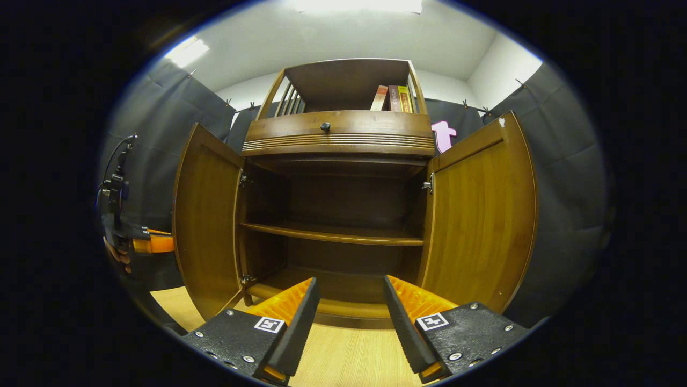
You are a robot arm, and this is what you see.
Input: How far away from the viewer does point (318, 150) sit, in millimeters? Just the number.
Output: 421
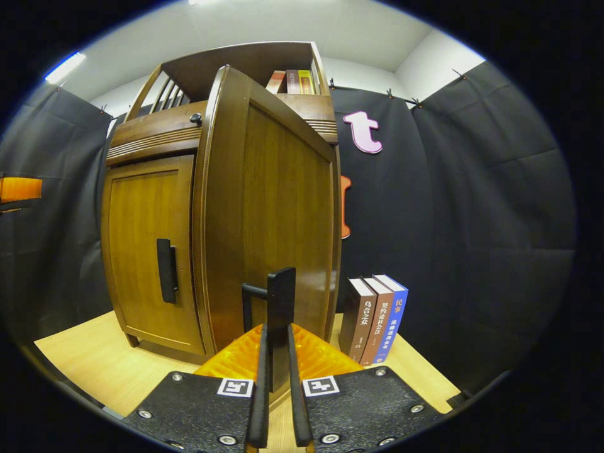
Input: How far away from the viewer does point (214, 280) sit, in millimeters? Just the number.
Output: 140
